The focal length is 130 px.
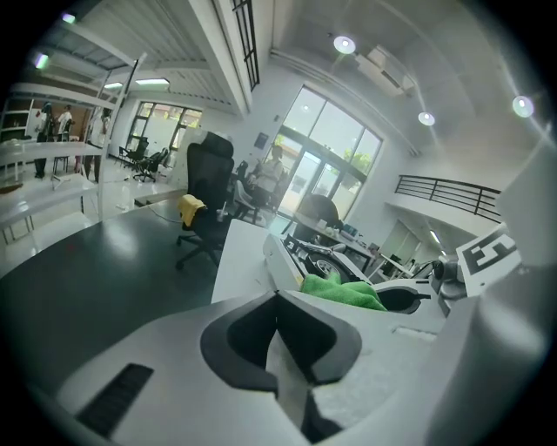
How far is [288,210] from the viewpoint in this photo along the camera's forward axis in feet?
14.405

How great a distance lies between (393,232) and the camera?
4.562 m

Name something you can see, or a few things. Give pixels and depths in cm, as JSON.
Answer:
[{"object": "cloth", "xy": [340, 293], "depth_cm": 11.6}]

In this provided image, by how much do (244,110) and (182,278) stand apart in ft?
13.037

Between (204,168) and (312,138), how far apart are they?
151.63 inches

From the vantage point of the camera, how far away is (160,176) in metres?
3.080

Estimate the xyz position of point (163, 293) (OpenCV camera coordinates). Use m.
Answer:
(-0.827, 0.501, 0.716)

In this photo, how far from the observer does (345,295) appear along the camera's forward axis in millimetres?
111

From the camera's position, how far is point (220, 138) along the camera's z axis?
3.348 feet

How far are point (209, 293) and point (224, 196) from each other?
35.61 inches

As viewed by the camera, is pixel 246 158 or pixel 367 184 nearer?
pixel 246 158

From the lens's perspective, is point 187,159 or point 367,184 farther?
point 367,184

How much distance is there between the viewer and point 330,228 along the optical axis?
1370mm

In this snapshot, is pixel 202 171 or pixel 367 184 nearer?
pixel 202 171

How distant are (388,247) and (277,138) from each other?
20.537ft

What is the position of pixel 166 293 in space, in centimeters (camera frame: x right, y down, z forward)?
(-80.5, 50.9, 72.8)

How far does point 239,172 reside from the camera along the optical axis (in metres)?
2.868

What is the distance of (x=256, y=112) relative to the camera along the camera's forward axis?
3.109m
